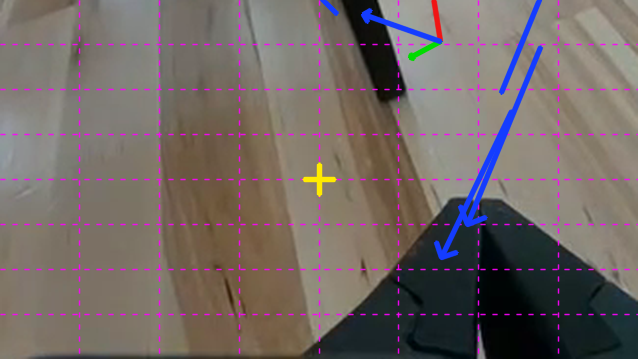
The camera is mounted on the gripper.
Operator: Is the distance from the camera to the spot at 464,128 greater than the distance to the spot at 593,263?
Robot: yes
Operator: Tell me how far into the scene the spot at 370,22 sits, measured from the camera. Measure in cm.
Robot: It's about 20.9 centimeters away.
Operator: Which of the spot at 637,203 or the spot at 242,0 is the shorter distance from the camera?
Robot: Going with the spot at 637,203.
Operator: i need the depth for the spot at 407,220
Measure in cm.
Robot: The camera is 20.2 centimeters from the spot at 407,220.
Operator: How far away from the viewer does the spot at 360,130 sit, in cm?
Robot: Roughly 23.1 centimeters from the viewpoint.
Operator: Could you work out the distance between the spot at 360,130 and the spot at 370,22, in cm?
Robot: Approximately 4.1 centimeters.
